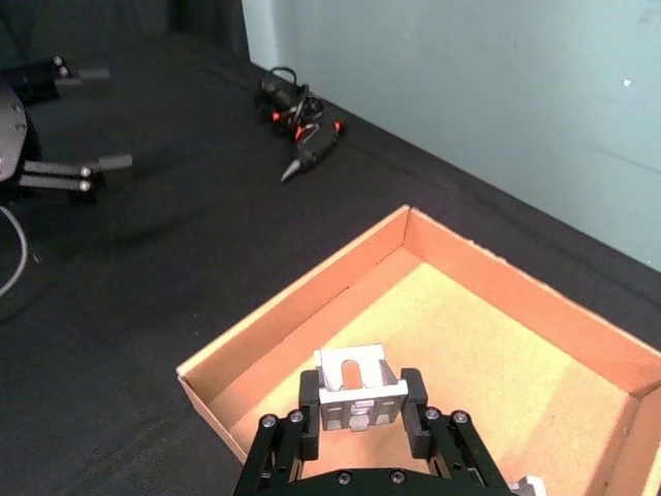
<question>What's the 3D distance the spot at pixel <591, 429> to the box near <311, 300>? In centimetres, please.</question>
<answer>18.4 centimetres</answer>
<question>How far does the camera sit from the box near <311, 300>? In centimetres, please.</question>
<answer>27.1 centimetres</answer>
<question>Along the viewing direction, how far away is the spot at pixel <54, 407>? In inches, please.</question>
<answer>9.1 inches</answer>
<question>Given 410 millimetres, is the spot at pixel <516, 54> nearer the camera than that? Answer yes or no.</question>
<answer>no</answer>
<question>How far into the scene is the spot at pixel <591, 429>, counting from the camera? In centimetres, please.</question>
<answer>23.7 centimetres</answer>
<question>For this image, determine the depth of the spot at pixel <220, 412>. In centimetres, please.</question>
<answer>23.3 centimetres</answer>
